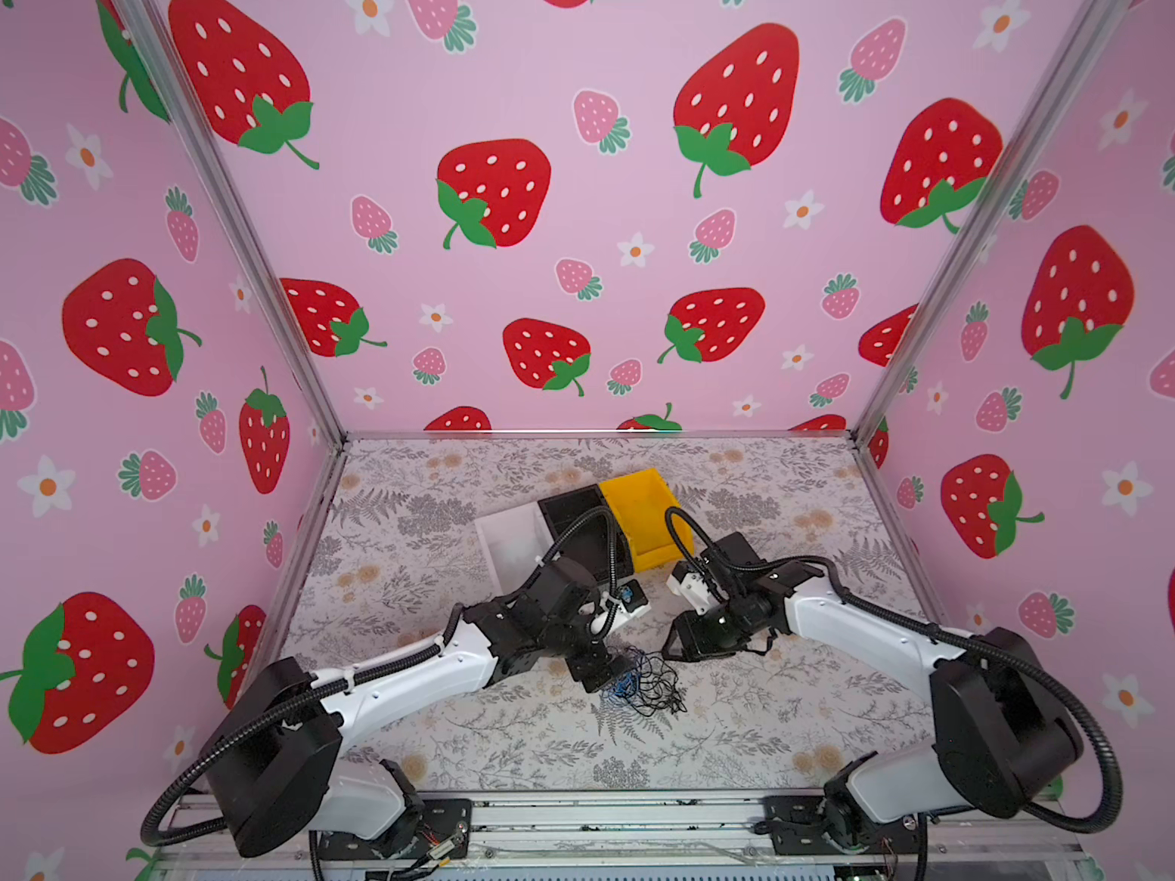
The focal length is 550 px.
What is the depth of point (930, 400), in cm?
104.5
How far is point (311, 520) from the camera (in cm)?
114.7
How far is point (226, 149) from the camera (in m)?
0.823
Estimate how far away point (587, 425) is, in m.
1.258
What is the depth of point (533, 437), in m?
1.231
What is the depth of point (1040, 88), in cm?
77.0
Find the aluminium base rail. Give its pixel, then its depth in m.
(624, 848), 0.741 m
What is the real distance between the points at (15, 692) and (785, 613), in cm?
80.0
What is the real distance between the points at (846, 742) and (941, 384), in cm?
66.4
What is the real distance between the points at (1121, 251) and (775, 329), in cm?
49.1
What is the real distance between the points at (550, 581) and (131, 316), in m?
0.626
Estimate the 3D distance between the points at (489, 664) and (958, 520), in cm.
87.2
